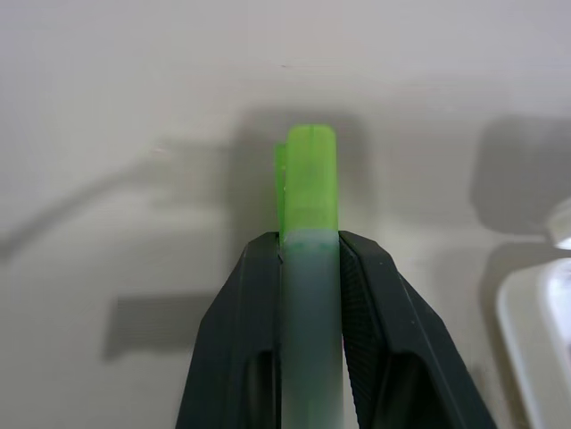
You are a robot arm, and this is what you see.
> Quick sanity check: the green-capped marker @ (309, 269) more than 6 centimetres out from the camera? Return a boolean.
True
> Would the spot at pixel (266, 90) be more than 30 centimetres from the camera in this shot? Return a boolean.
False
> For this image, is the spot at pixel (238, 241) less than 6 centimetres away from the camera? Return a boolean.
False
